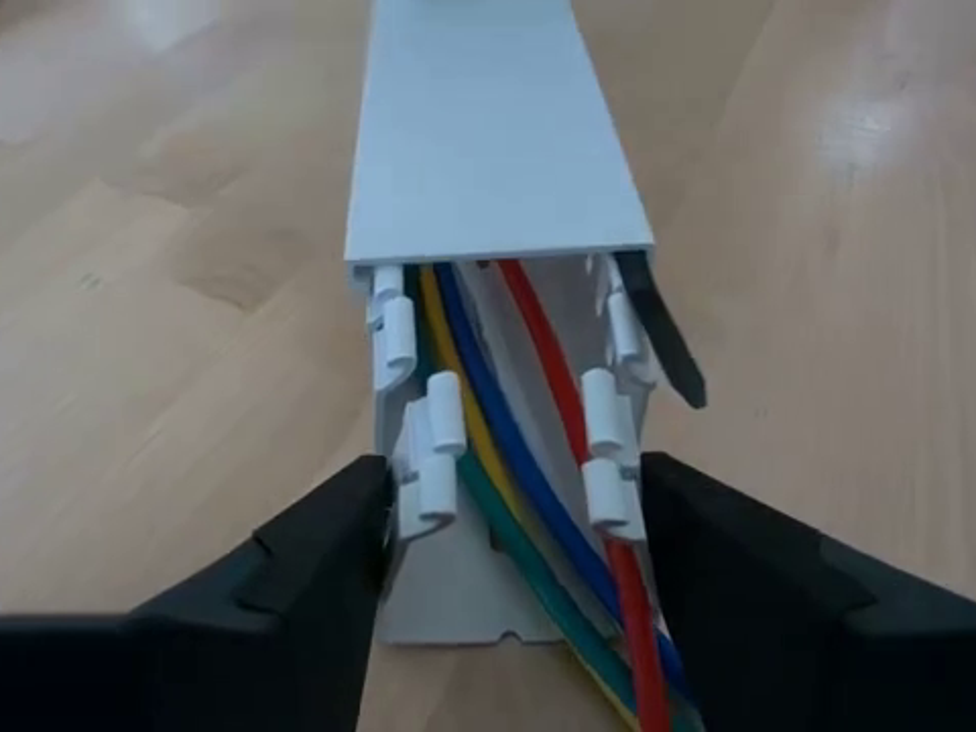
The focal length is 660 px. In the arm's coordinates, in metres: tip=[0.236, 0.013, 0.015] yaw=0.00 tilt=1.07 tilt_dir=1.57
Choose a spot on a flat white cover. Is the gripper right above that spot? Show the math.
Flat white cover: at (489, 133)
Going straight down, the gripper lands at: (523, 486)
Offset right in the picture ≈ -0.005 m
Offset up in the picture ≈ 0.051 m
Picture right, in the arm's axes = (cos(yaw), sin(yaw)) = (cos(0.00), sin(0.00)) = (1.000, 0.000)
Picture up, in the arm's axes = (-sin(yaw), cos(yaw)) = (0.000, 1.000)
Move = offset right · picture right + offset up · picture up = -0.005 · (1.000, 0.000) + 0.051 · (0.000, 1.000) = (-0.005, 0.051) m
Target = tip + move = (0.236, 0.013) + (-0.005, 0.051) = (0.231, 0.064) m
Length of the move = √((-0.005)² + 0.051²) = 0.051 m
Lined up (within 0.02 m)? 0.051 ≥ 0.02, so no
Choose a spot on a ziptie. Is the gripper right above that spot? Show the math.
Ziptie: at (667, 340)
Going straight down, the gripper lands at: (523, 486)
Offset right in the picture ≈ 0.020 m
Offset up in the picture ≈ 0.008 m
Picture right, in the arm's axes = (cos(yaw), sin(yaw)) = (cos(0.00), sin(0.00)) = (1.000, 0.000)
Picture up, in the arm's axes = (-sin(yaw), cos(yaw)) = (0.000, 1.000)
Move = offset right · picture right + offset up · picture up = 0.020 · (1.000, 0.000) + 0.008 · (0.000, 1.000) = (0.020, 0.008) m
Target = tip + move = (0.236, 0.013) + (0.020, 0.008) = (0.256, 0.021) m
Length of the move = √(0.020² + 0.008²) = 0.022 m
Lined up (within 0.02 m)? 0.022 ≥ 0.02, so no
